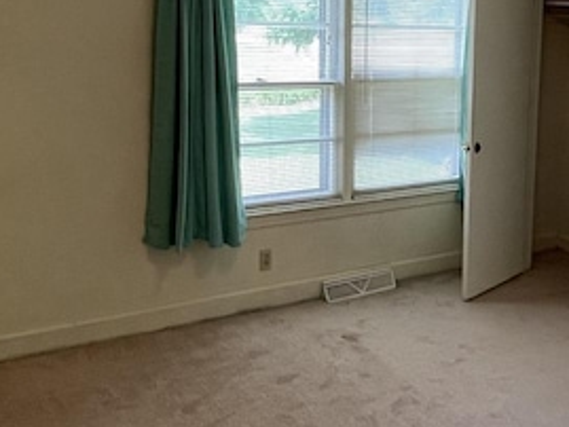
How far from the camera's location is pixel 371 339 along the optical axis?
11.8 ft

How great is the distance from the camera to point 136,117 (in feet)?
11.2

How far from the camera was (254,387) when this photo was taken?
10.5 ft

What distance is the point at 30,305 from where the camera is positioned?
348 centimetres

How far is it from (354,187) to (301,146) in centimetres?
41

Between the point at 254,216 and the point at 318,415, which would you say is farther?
the point at 254,216

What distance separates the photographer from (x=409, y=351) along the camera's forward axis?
3.45m

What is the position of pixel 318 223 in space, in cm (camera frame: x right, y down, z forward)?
(20, 4, 401)

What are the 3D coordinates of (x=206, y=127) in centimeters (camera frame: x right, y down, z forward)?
(-35, -41, 342)

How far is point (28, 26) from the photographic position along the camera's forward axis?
10.3 feet

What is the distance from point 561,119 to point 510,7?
122cm

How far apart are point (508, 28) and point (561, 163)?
1.34 m

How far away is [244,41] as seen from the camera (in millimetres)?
3585

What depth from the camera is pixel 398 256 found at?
4.31 metres

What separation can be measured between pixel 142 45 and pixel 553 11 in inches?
103

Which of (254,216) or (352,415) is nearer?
(352,415)

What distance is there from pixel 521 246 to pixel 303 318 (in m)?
1.47

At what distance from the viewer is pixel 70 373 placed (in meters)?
3.36

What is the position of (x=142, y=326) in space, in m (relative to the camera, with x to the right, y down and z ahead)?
(-0.66, 0.53, 3.73)

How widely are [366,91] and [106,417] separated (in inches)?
81.0
